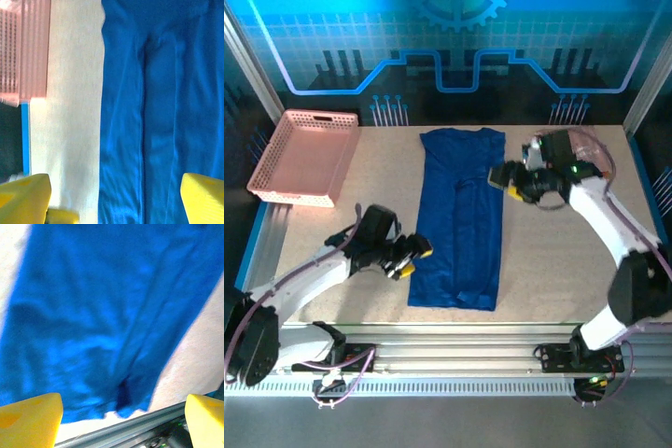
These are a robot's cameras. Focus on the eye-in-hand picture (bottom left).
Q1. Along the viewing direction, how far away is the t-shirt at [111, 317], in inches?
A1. 7.1 in

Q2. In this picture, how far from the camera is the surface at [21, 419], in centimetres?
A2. 6.6 cm

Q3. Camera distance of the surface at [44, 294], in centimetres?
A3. 13.3 cm

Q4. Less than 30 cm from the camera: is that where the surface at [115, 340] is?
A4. yep

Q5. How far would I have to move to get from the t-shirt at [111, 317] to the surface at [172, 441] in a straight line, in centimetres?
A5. 40.2 cm

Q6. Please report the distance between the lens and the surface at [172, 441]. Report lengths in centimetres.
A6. 43.3 cm

